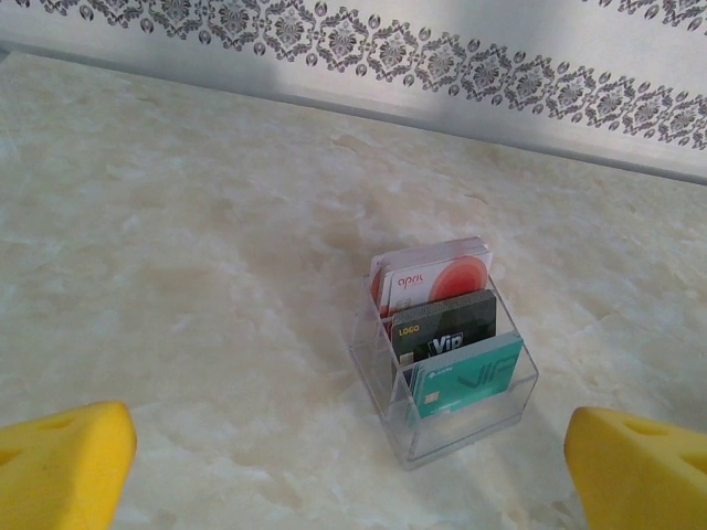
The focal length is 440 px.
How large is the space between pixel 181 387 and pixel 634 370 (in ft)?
1.242

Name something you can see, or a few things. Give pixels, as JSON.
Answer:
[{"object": "clear rack", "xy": [447, 358]}]

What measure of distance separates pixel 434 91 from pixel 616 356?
0.361 metres

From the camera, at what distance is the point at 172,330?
30.7cm

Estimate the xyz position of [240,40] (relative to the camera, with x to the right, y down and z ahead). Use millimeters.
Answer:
(-118, -254, 480)

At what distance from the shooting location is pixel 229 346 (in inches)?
12.18

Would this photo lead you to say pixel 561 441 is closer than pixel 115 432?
No

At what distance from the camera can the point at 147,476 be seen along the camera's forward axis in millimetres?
248

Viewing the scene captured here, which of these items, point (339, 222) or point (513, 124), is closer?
point (339, 222)

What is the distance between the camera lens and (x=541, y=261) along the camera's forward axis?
0.444 m

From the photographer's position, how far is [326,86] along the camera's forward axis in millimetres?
526

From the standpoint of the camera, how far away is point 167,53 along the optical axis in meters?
0.487

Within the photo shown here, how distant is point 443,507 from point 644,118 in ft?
1.899

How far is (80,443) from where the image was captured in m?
0.077

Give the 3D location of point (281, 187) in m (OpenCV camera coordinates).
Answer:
(-0.063, -0.079, 0.422)

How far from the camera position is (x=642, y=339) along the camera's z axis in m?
0.409

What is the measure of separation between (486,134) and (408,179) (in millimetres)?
182

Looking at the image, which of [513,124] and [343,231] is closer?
[343,231]
